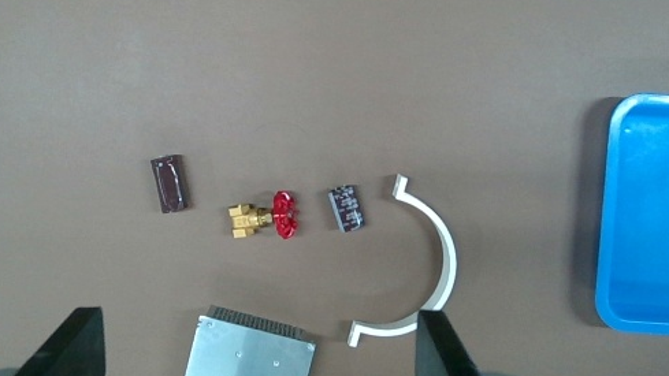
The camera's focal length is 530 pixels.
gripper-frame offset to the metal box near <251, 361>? left 0.036m, then down 0.215m, then forward 0.391m
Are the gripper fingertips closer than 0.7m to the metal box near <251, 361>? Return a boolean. true
